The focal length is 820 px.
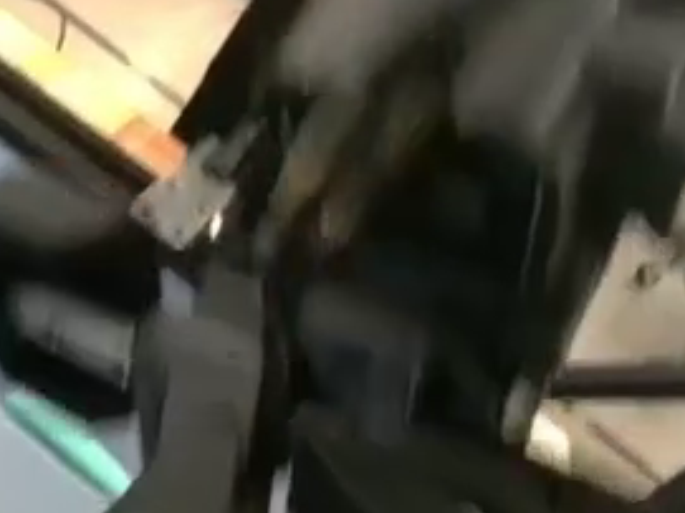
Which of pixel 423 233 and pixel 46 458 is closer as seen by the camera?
pixel 423 233

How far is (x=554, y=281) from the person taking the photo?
143 mm

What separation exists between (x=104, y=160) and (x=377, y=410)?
1.780ft

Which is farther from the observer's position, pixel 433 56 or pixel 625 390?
pixel 625 390

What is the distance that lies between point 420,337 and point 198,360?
0.040 metres

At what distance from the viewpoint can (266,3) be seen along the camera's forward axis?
92.2 cm

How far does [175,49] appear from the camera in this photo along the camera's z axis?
3143mm

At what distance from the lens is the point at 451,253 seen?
146 millimetres

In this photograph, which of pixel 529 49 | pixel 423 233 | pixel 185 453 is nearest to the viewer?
pixel 185 453

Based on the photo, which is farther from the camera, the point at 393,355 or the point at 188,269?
the point at 188,269

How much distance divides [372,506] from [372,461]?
1.2cm

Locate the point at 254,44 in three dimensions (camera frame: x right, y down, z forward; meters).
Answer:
(-0.103, -0.241, 0.938)

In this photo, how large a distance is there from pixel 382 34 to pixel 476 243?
3.8 centimetres

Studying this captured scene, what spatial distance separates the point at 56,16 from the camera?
277.5 centimetres

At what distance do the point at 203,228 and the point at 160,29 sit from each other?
2.776 metres

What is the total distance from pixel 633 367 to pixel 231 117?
53.9 centimetres

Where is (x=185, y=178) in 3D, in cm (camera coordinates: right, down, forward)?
(-13.3, -6.6, 68.2)

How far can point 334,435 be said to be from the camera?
9.4cm

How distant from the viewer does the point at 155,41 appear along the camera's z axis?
10.139ft

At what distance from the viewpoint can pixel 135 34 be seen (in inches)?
119.65

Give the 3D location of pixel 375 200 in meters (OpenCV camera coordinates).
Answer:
(0.005, -0.009, 0.140)

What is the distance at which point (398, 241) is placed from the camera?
0.149 m

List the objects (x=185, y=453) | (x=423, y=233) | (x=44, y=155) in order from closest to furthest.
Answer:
(x=185, y=453) → (x=423, y=233) → (x=44, y=155)
